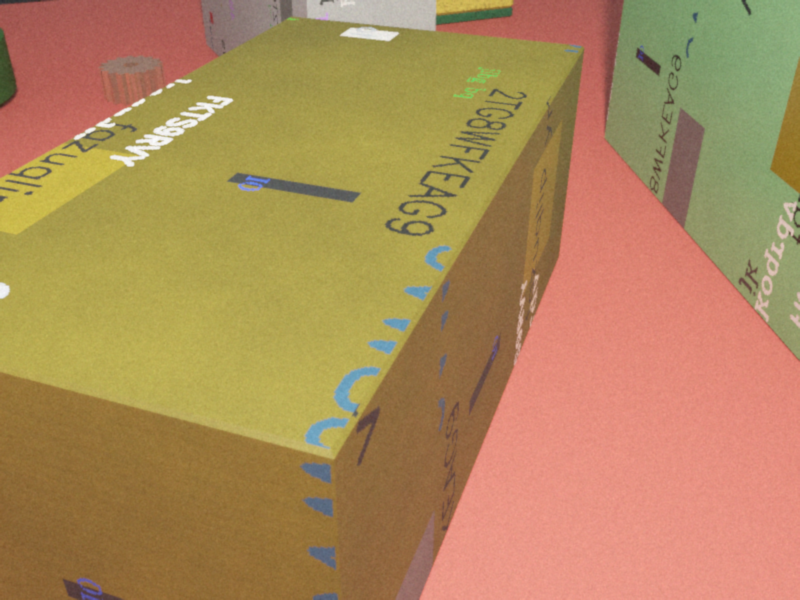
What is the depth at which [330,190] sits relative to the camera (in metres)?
0.17

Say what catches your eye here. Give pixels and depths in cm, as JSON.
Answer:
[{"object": "gear", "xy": [131, 79], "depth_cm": 42.7}]

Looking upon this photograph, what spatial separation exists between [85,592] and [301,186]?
0.288ft

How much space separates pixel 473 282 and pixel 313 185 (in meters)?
0.04

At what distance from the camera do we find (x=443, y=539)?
194 mm

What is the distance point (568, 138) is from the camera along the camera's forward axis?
0.27 metres

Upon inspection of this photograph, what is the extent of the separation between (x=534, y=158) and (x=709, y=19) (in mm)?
123

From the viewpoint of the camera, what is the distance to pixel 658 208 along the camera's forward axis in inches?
13.30

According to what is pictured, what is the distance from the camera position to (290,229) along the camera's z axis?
0.528ft

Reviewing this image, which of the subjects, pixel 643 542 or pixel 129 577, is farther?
pixel 643 542

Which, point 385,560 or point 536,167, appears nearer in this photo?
point 385,560

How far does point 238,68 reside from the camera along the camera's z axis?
0.24 meters

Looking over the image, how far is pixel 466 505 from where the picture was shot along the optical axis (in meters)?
0.20

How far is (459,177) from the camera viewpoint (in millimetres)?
181

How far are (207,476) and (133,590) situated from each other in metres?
0.04

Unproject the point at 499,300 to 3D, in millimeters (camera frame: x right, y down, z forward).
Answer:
(24, 0, 204)

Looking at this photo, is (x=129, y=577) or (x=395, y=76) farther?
(x=395, y=76)

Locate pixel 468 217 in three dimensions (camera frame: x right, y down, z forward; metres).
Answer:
(0.013, -0.016, 0.165)
